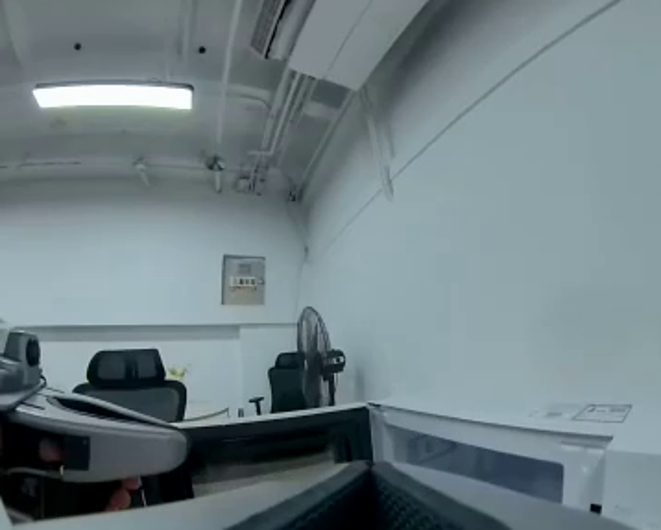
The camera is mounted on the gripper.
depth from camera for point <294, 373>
approximately 260.4 cm
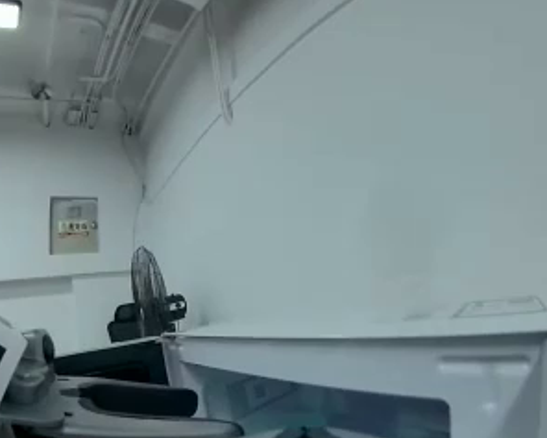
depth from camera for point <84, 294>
approximately 231.5 cm
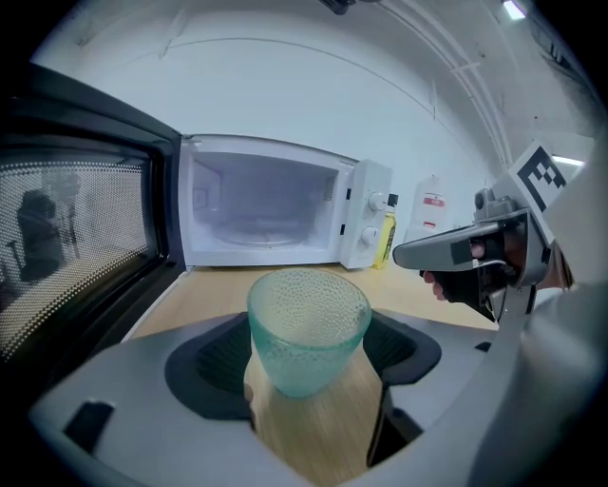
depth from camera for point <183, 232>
approximately 20.4 cm
